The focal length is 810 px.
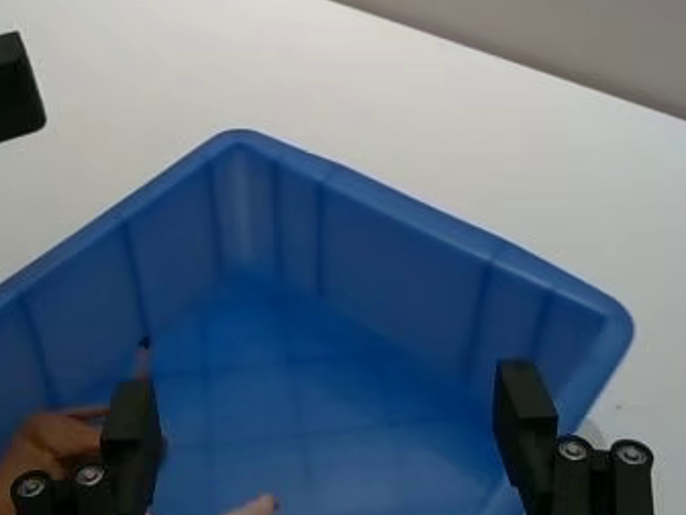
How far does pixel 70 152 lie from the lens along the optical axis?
44.7 centimetres

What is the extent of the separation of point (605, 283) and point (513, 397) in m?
0.229

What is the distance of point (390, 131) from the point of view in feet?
1.514

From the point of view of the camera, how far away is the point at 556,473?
6.08 inches

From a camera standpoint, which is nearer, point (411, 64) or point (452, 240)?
point (452, 240)

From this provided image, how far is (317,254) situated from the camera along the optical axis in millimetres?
339

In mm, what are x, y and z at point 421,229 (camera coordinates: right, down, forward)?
(29, -11, 298)

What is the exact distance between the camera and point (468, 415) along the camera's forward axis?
32.1 centimetres

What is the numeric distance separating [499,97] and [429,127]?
0.054 metres

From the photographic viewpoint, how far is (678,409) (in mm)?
332

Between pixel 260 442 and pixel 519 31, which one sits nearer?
pixel 260 442

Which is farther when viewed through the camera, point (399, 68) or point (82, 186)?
point (399, 68)

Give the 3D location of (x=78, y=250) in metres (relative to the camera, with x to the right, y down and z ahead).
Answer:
(-0.094, -0.003, 0.282)

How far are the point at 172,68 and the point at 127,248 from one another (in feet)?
0.779

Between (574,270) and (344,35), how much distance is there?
0.786ft

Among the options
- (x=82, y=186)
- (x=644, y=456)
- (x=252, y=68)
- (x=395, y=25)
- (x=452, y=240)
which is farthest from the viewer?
(x=395, y=25)

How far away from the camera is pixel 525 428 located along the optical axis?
0.542ft

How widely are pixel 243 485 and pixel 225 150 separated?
0.130 metres

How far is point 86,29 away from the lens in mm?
539

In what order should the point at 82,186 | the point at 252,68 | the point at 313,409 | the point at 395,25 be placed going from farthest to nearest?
the point at 395,25
the point at 252,68
the point at 82,186
the point at 313,409

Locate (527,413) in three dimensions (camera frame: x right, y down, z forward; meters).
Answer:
(0.037, 0.031, 0.165)

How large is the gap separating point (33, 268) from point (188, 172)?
72mm

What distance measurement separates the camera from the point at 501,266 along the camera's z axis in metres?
0.285
